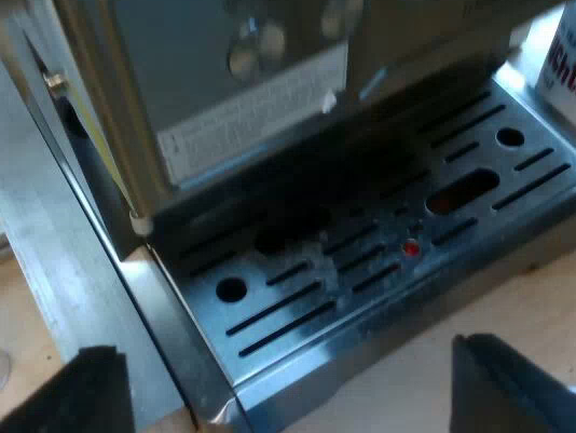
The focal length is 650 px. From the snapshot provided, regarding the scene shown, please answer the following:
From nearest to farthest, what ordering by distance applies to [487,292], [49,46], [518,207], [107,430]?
[107,430], [49,46], [518,207], [487,292]

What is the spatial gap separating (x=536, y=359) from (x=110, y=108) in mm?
349

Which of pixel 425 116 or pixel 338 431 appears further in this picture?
pixel 425 116

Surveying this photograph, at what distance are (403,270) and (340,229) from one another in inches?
1.91

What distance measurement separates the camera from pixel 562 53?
1.674 feet

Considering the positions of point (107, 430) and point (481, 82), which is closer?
point (107, 430)

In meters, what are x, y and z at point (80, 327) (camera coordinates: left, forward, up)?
(0.125, 0.391, -0.067)

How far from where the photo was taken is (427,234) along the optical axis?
41.7 centimetres

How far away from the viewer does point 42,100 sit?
0.328m

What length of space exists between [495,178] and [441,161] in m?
0.037

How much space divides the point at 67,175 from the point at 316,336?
212mm

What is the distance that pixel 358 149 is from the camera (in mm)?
457

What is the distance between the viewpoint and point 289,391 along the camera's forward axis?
37.3 cm

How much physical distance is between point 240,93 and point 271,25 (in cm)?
2.3

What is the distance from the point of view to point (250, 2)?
0.180 meters

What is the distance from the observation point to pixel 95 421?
3.79 inches

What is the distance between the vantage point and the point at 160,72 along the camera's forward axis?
18.0cm

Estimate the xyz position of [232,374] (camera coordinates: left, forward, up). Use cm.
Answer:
(3.1, 36.7, -8.9)

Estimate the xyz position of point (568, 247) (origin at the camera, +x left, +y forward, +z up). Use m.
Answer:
(-0.193, 0.456, -0.022)

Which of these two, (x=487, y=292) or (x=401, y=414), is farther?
(x=487, y=292)

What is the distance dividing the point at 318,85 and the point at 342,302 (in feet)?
0.646

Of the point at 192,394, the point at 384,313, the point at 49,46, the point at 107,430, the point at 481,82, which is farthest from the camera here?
the point at 481,82

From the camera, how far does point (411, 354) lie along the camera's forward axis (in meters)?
0.433
